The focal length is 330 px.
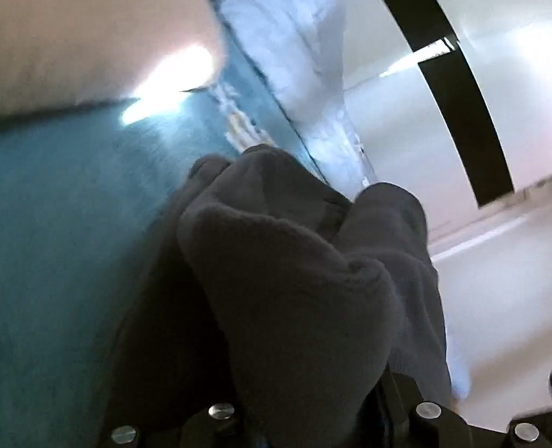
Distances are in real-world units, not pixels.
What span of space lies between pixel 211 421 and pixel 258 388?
1.5cm

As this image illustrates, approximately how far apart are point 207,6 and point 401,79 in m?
1.63

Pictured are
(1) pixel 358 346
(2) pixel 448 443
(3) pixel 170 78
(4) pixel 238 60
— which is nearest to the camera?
(2) pixel 448 443

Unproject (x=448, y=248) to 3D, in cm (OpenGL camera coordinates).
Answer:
(194.8, -24.5, -336.9)

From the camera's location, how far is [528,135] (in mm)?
1528

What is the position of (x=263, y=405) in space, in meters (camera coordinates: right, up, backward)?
(-0.004, -0.047, -0.076)

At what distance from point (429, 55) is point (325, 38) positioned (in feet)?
3.02

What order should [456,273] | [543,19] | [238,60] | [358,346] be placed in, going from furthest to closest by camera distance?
[456,273]
[543,19]
[238,60]
[358,346]

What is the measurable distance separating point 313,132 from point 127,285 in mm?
562

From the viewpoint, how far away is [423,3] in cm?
137.7

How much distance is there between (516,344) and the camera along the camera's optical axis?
6.084ft

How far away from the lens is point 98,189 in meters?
0.15

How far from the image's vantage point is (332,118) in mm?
780

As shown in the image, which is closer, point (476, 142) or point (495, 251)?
point (476, 142)

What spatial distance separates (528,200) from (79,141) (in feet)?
13.13

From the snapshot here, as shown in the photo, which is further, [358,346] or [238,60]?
[238,60]

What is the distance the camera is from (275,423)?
0.07 meters

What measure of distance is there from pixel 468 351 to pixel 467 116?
5.793ft

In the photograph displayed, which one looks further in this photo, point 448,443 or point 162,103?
point 162,103

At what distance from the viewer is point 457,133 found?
1.65 metres

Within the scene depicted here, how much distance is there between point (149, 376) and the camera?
11.4cm

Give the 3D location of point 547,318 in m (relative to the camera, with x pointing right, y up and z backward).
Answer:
(2.060, -0.681, -1.808)

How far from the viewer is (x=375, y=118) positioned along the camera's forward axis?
5.674 ft
